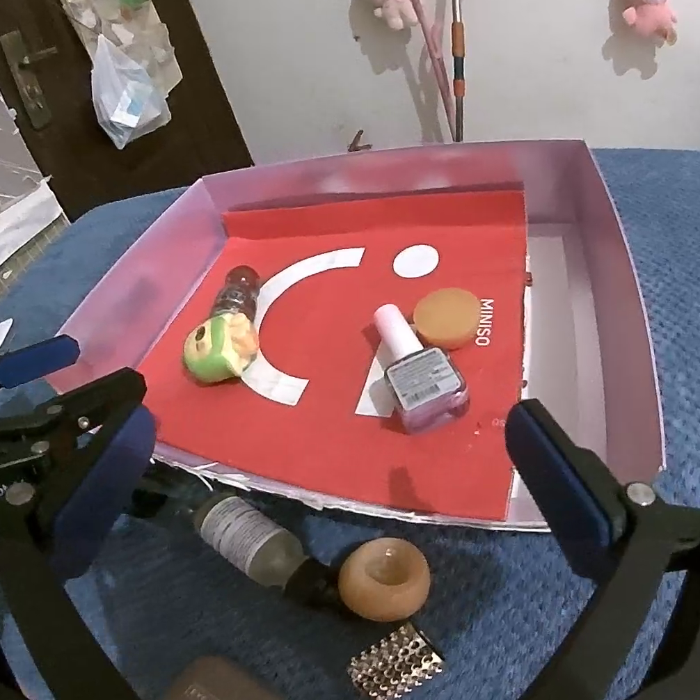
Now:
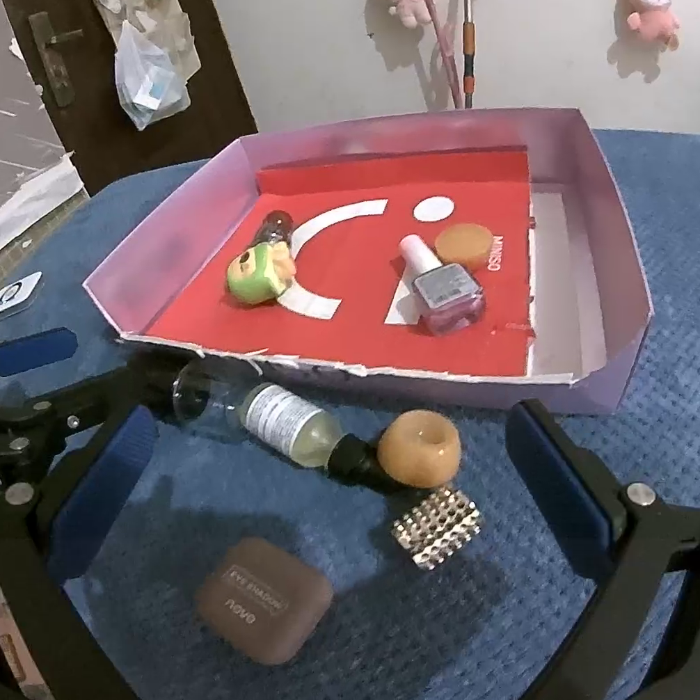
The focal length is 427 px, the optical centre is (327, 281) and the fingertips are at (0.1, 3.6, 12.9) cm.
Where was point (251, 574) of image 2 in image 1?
[211, 693]
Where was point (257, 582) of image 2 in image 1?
out of view
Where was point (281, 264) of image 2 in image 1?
[240, 341]
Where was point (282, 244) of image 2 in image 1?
[242, 315]
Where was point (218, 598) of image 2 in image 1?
out of view
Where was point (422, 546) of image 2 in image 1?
[378, 688]
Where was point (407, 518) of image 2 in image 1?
[365, 657]
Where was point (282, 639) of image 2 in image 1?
out of view
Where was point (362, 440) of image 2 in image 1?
[323, 564]
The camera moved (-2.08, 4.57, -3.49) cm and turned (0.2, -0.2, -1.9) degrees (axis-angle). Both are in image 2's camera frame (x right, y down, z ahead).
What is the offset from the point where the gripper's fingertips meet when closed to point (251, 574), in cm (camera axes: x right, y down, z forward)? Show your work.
In image 1: (211, 693)
Lens distortion: too large to triangulate
Depth ≈ 13.8 cm
Right of the camera ≈ -3.0 cm
Down from the camera ≈ 11.6 cm
From the fingertips = (right, down, depth) - fingertips = (-3.0, 11.6, 13.8) - (0.1, 3.6, 12.9) = (-3.1, 8.0, 0.9) cm
If I closed now, would that point be between the fingertips? no
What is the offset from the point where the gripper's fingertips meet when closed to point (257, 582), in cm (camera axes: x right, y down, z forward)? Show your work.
In image 1: out of view, so can't triangulate
Depth ≈ 13.5 cm
Right of the camera ≈ -2.7 cm
Down from the camera ≈ 11.8 cm
From the fingertips = (right, down, depth) - fingertips = (-2.7, 11.8, 13.5) - (0.1, 3.6, 12.9) = (-2.8, 8.2, 0.6) cm
If I closed now, would that point be between the fingertips? no
